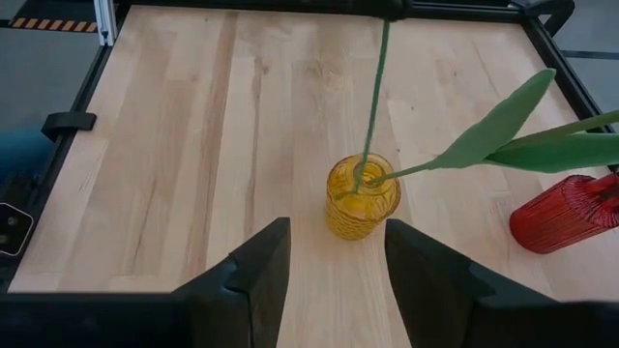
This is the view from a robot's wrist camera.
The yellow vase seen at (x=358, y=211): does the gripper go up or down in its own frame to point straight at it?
You'd move down.
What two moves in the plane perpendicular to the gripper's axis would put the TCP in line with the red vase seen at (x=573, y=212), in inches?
Move the gripper 9.5 inches right and 3.2 inches down.
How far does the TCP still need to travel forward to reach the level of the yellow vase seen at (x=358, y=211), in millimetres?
It's 150 millimetres.
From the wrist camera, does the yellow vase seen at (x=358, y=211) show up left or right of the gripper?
right
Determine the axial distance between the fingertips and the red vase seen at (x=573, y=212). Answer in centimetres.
It's 17.2 centimetres.
